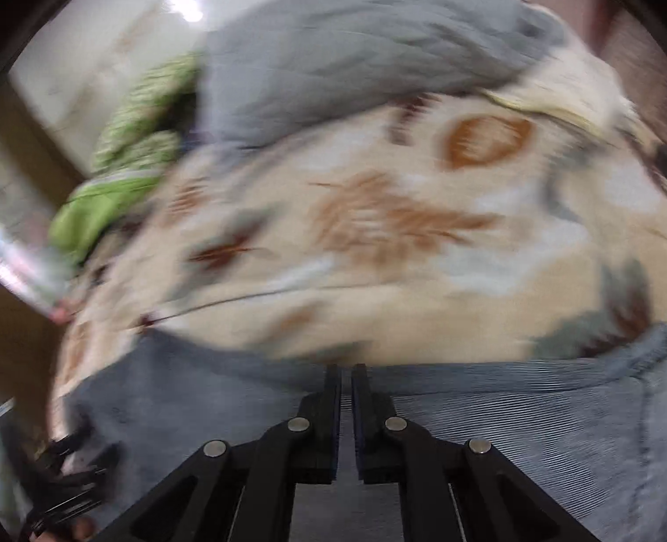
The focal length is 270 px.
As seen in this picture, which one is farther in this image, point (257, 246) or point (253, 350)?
point (257, 246)

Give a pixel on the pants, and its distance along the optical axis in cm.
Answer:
(536, 430), 8.2 cm

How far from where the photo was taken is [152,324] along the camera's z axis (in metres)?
0.260

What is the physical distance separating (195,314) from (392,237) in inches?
7.73

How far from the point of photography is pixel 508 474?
0.041 meters

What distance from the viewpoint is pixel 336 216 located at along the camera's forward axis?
25.0cm

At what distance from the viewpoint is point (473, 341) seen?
0.448ft

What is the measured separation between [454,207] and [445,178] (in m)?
0.043

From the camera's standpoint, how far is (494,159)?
0.226 m

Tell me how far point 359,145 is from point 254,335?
0.833ft

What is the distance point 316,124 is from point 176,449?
0.450 meters

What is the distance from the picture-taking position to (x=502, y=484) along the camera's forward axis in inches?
1.59

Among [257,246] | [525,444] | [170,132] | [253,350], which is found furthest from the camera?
[170,132]

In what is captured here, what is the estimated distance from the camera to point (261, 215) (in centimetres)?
29.9

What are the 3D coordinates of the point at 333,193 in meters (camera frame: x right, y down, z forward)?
(0.000, -0.081, 0.273)

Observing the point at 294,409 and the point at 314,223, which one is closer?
the point at 294,409

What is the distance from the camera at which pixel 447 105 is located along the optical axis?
1.026 feet

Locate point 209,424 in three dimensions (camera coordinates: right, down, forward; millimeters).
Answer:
(-89, 105, 154)
